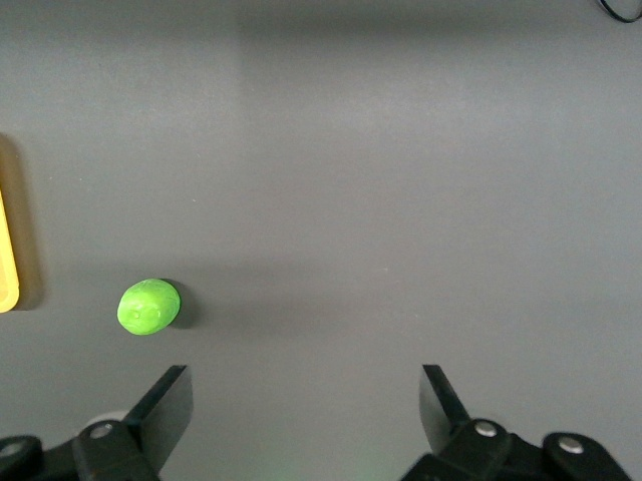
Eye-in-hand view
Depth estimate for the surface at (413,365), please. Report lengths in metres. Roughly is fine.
The surface at (413,365) sits about 0.60 metres away.
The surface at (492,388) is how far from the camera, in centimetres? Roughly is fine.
Roughly 61 centimetres from the viewpoint.
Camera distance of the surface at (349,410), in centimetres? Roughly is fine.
Around 62 centimetres.
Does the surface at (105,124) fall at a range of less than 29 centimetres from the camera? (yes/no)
no
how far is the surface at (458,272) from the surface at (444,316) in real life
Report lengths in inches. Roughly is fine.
About 3 inches, straight-line.
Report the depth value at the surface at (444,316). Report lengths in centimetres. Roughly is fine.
Looks like 58 centimetres.
